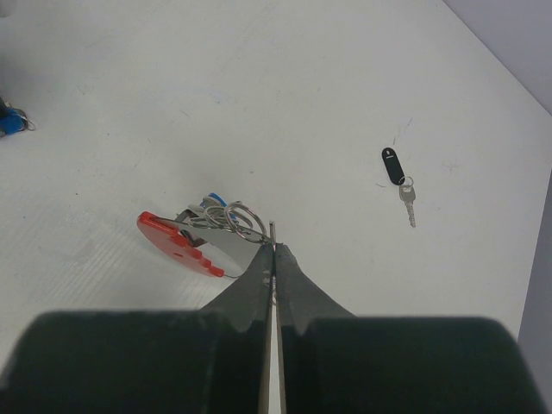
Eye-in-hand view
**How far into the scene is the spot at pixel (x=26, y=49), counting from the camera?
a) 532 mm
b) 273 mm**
b)

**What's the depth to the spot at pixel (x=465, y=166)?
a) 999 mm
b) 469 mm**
b)

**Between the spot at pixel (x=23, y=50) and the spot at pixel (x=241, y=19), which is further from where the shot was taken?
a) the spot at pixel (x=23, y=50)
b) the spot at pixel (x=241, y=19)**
b)

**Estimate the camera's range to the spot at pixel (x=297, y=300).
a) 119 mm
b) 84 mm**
b)

